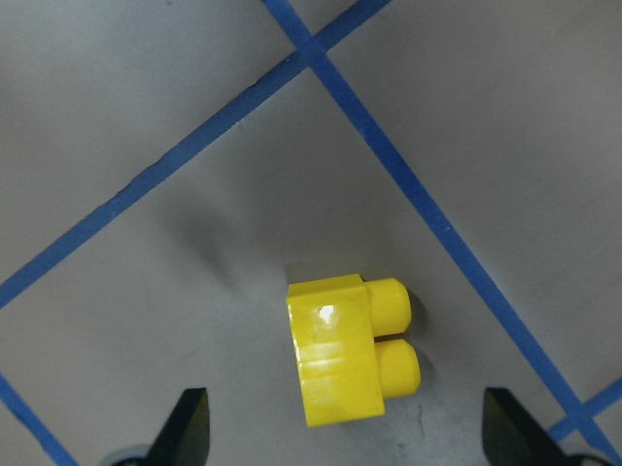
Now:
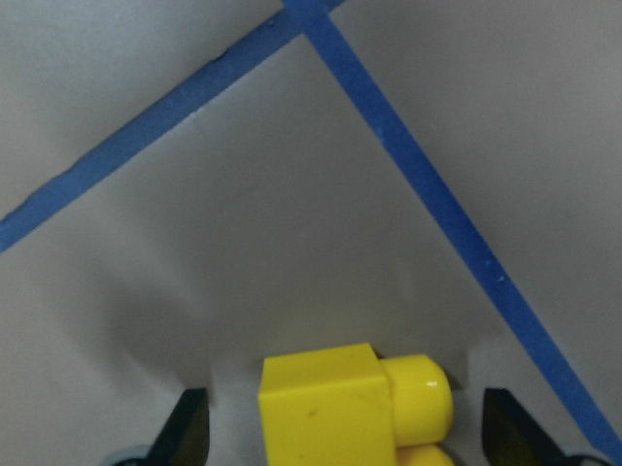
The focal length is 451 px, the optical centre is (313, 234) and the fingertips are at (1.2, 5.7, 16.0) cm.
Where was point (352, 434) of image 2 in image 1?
[345, 324]
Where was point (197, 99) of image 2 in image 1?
[240, 113]
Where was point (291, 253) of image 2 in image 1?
[305, 213]
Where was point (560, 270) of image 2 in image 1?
[488, 222]
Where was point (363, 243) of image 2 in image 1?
[353, 205]
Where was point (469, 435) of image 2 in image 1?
[431, 338]
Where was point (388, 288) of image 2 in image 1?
[370, 236]
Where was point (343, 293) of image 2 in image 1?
[340, 240]
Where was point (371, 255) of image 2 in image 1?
[359, 214]
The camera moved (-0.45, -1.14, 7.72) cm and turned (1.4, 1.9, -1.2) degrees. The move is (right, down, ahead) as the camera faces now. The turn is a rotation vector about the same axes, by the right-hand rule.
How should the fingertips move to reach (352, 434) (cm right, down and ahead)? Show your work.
Match in image 1: (345, 324)
Lens distortion: small
Corrected for the turn = (345, 324) rotated by (-1.4, -1.9, 1.2) degrees = (328, 336)
Parallax in y = 336 - 434 = -98 px
Pixels from centre = 336 - 234 = 102 px
Depth = (focal length * move down - pixels from centre * move ahead) / parallax = (451 * (-1.14) - 102 * 7.72) / (-98) = (-514.14 - 787.44) / (-98) = -1301.58 / (-98) = 13.3 cm
Right of the camera = (x - centre x) * depth / focal length = (352 - 313) * 13.3 / 451 = 1.2 cm
Down from the camera = (y - centre y) * depth / focal length = (434 - 234) * 13.3 / 451 = 5.9 cm
From the fingertips = (right, down, depth) - fingertips = (1.2, 5.9, 13.3) - (1.2, 5.7, 16.0) = (0.0, 0.2, -2.7) cm
Between the fingers? maybe
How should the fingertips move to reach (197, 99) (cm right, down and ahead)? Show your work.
Match in image 1: (240, 113)
Lens distortion: small
Corrected for the turn = (240, 113) rotated by (-1.4, -1.9, 1.2) degrees = (228, 122)
Parallax in x = 228 - 197 = 31 px
Pixels from centre = 228 - 313 = -85 px
Depth = (focal length * move right - pixels from centre * move ahead) / parallax = (451 * (-0.45) - (-85) * 7.72) / 31 = (-202.95 - (-656.2)) / 31 = 453.25 / 31 = 14.6 cm
Right of the camera = (x - centre x) * depth / focal length = (197 - 313) * 14.6 / 451 = -3.8 cm
Down from the camera = (y - centre y) * depth / focal length = (99 - 234) * 14.6 / 451 = -4.4 cm
From the fingertips = (right, down, depth) - fingertips = (-3.8, -4.4, 14.6) - (1.2, 5.7, 16.0) = (-5.0, -10.1, -1.4) cm
Between the fingers? no
